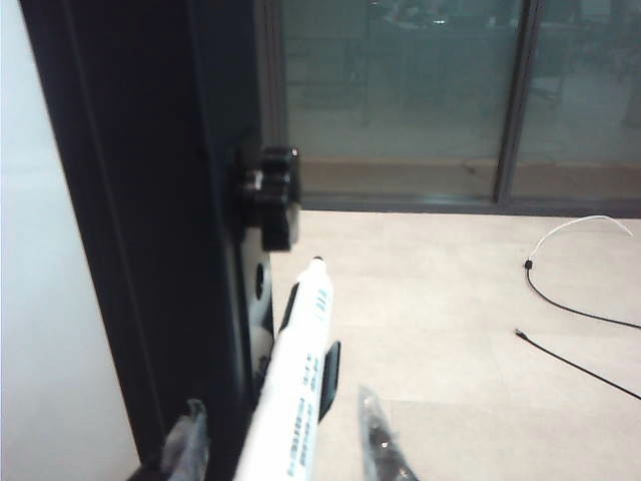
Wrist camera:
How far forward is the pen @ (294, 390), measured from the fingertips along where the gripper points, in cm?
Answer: 0.9 cm.
